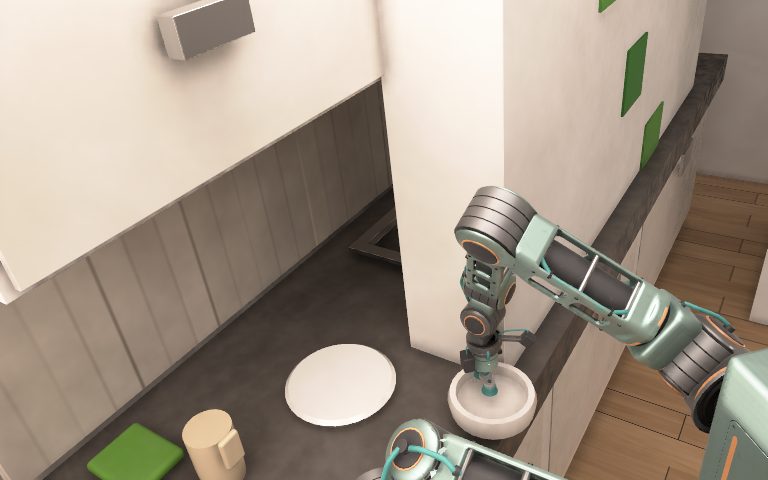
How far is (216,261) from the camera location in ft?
5.085

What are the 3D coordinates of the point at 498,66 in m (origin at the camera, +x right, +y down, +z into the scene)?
(0.183, -0.277, 1.011)

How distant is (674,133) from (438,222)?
1.458 metres

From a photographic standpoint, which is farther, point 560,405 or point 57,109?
point 560,405

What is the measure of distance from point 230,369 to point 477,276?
0.712 m

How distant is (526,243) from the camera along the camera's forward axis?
87.9 cm

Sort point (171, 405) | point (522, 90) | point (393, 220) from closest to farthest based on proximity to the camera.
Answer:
1. point (522, 90)
2. point (171, 405)
3. point (393, 220)

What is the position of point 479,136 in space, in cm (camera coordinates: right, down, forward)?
(16.5, -17.9, 109.8)

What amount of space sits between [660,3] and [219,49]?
148.7 cm

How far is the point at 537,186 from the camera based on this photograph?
4.184ft

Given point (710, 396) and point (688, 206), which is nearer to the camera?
point (710, 396)

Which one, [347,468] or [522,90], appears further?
[347,468]

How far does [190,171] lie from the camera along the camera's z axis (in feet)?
2.692

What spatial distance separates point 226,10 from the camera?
0.761 metres

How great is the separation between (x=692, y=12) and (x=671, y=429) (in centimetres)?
150.5

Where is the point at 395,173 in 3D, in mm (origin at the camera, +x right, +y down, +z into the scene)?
(23, -131, 1249)

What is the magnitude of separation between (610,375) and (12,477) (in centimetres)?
197.7

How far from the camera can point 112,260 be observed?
1.303 meters

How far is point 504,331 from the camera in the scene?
1.225 m

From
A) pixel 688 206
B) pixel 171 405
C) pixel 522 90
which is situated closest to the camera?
pixel 522 90

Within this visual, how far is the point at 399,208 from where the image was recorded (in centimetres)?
129.2

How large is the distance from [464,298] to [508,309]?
9.3 centimetres

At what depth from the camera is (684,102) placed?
8.284 feet
